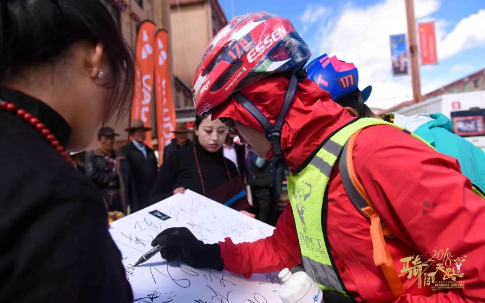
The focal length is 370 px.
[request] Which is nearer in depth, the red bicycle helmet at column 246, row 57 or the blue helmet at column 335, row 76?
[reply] Pretty sure it's the red bicycle helmet.
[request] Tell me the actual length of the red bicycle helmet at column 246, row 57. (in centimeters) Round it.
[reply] My estimate is 30 cm.
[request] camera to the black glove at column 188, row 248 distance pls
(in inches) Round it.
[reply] It's roughly 39 in from the lens.
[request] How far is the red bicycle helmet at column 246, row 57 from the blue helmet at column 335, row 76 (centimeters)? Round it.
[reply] It's about 63 cm.
